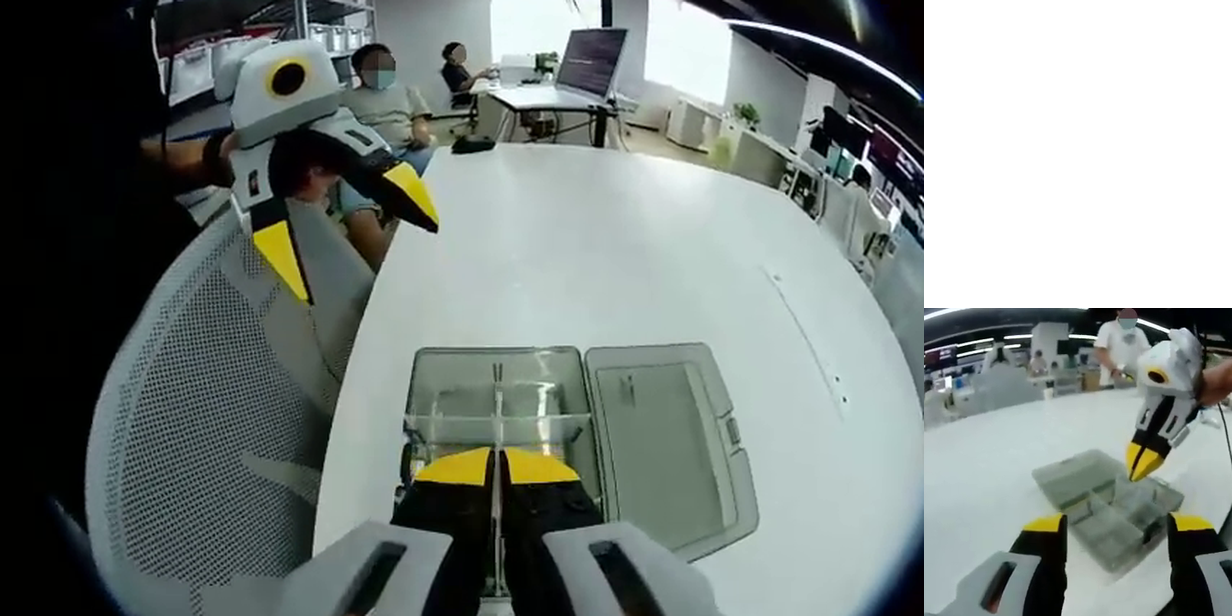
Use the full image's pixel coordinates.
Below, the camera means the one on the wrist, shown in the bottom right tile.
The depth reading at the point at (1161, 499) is 282 mm.
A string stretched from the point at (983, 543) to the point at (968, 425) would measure 759 mm.
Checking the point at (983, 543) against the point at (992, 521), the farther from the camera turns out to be the point at (992, 521).
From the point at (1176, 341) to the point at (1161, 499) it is 254 mm.
